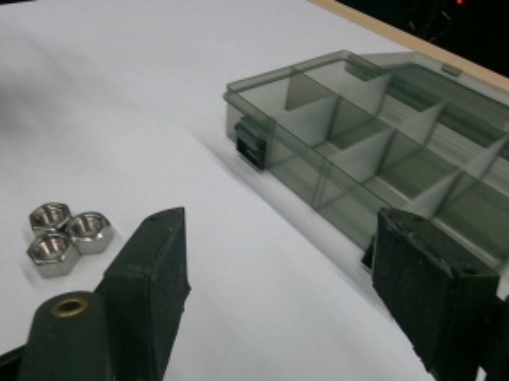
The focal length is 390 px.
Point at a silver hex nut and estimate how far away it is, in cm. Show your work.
Pixel: (54, 252)
Edge pixels: (44, 235), (64, 274)
Size in pixels = sqrt((64 - 44)^2 + (274 - 235)^2) = 44 px
Actual size: about 2.3 cm
Depth = focal length * actual size / size in pixels = 390 * 2.3 / 44 = 20.4 cm
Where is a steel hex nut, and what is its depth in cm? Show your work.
Pixel: (50, 217)
Edge pixels: (31, 221), (69, 214)
Size in pixels = sqrt((69 - 31)^2 + (221 - 214)^2) = 39 px
Actual size: about 2.0 cm
Depth = focal length * actual size / size in pixels = 390 * 2.0 / 39 = 20.0 cm
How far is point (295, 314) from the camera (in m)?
0.195
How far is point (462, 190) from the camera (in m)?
0.228
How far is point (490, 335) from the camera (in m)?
0.069
